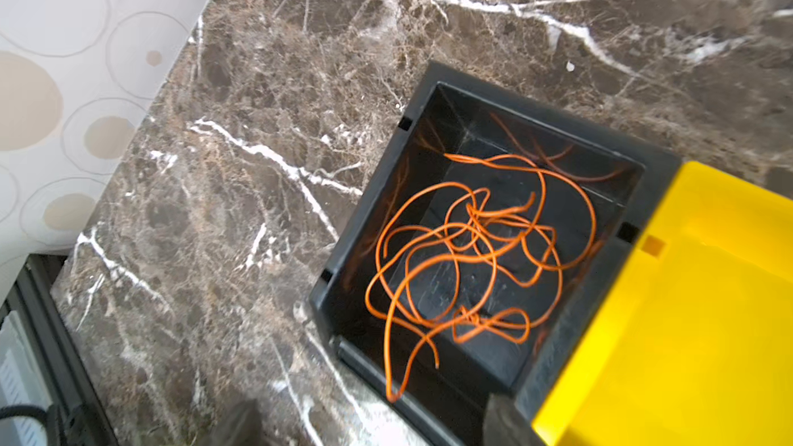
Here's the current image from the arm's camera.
Starting at the middle of the photo, does the path to the yellow bin at 726,416 head towards or away from the right border?

Towards.

If this photo were cut into a left photo and a right photo, which one, left or right, would the yellow bin at 726,416 mostly be missing from?

Left.

